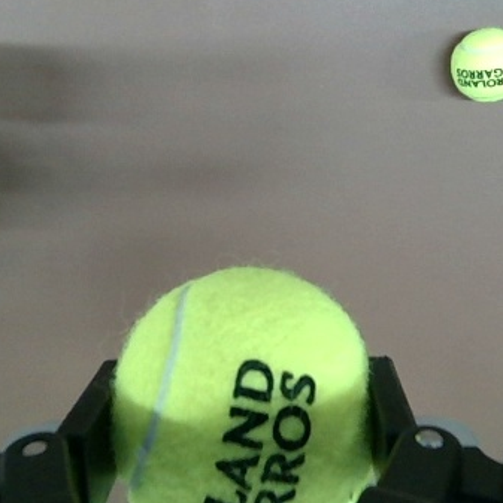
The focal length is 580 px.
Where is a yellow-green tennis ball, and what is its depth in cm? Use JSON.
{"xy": [241, 385], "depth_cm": 12.7}
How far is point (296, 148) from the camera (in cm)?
60.9
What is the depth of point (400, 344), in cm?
67.2
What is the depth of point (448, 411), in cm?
69.8
